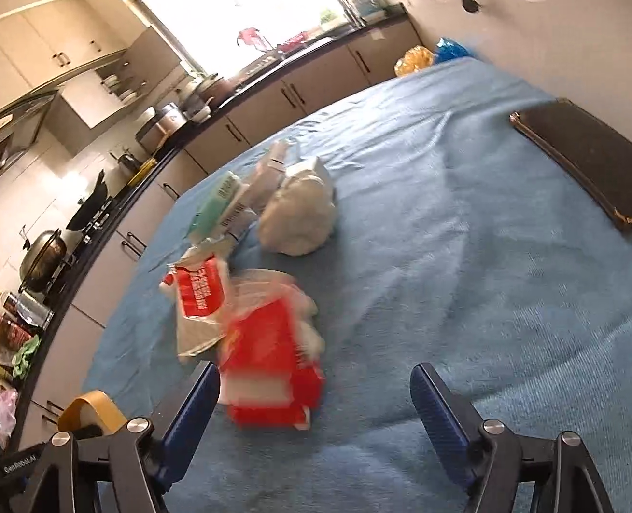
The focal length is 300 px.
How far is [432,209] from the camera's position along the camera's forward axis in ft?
0.639

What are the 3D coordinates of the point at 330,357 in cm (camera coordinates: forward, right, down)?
(16.0, 0.8, 5.7)

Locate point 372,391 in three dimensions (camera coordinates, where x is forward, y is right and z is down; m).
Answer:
(0.133, 0.028, 0.066)

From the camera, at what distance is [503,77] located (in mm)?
277

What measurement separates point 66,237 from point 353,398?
65.77 inches

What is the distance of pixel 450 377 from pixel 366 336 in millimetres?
54

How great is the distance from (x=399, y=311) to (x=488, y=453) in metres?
0.104

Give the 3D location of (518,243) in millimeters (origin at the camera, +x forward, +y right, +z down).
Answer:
(140, 115, -10)

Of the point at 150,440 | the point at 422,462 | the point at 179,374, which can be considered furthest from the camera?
the point at 179,374

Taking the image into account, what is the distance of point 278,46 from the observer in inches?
59.63

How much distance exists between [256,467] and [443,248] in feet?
0.553

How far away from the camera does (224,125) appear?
4.856 ft

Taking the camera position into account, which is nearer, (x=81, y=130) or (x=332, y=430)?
(x=332, y=430)

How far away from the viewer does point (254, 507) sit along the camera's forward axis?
11.2 centimetres

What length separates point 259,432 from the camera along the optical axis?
0.481ft

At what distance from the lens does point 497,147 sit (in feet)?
0.661

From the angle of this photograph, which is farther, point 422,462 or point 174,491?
point 174,491

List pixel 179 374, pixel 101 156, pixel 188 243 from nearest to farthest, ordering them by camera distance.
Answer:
pixel 179 374 → pixel 188 243 → pixel 101 156

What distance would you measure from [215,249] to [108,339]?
0.872ft

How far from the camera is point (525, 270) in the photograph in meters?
0.128

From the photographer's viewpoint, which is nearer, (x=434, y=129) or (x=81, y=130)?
(x=434, y=129)

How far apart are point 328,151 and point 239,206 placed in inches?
5.86

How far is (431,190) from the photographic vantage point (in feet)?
0.686
